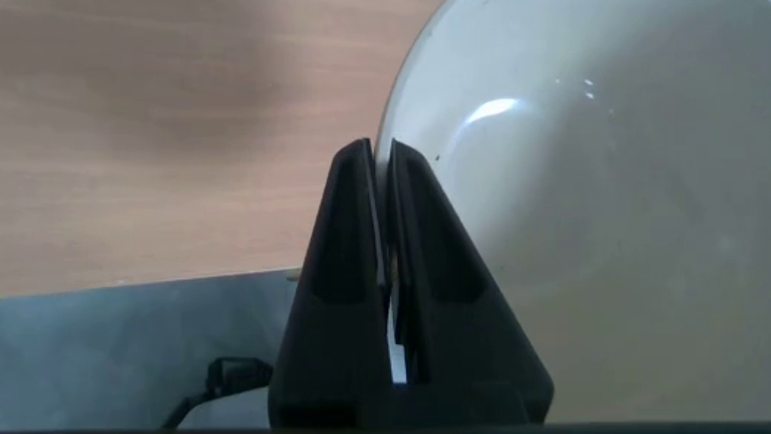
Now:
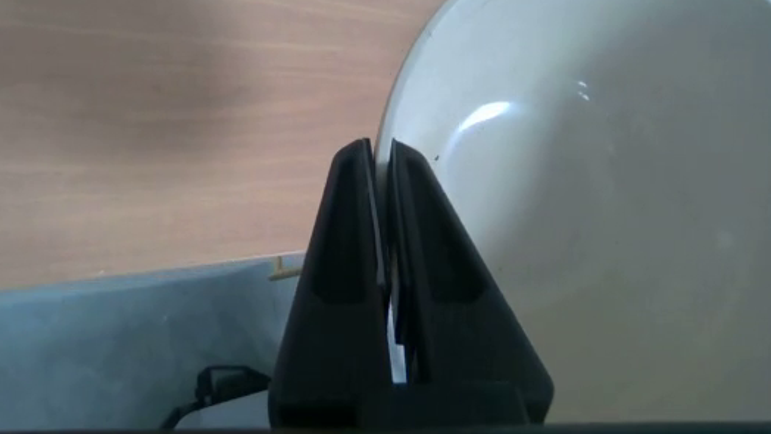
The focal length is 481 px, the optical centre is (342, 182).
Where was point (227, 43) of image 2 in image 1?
[261, 37]
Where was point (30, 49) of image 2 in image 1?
[53, 37]
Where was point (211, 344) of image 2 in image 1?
[223, 334]
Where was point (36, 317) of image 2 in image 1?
[50, 298]
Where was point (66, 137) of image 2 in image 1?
[89, 134]
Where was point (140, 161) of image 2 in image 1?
[166, 161]
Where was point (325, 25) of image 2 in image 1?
[365, 20]
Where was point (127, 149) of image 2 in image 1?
[152, 148]
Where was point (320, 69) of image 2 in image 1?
[358, 68]
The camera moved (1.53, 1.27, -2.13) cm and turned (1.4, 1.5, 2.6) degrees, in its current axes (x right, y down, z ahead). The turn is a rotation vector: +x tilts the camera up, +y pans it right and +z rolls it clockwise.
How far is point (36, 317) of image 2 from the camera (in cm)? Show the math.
Same point in image 1: (50, 298)
Lens distortion: small
With the camera's turn undone = (50, 298) rotated by (-1.4, -1.5, -2.6) degrees = (36, 326)
Parallax in y = 326 − 317 = 9 px, too small to triangulate
Depth by eye ≈ 89.4 cm
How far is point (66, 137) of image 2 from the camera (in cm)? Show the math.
Same point in image 1: (89, 134)
Lens distortion: small
With the camera's turn undone = (89, 134) rotated by (-1.4, -1.5, -2.6) degrees = (72, 157)
Parallax in y = 157 − 137 = 20 px
Pixels from centre = 157 − 182 = -25 px
Depth = (focal length × move down − pixels from centre × move ahead) / parallax = (481 × 1.27 − (-25) × (-2.13)) / 20 = (610.87 − 53.25) / 20 = 557.62 / 20 = 27.9 cm
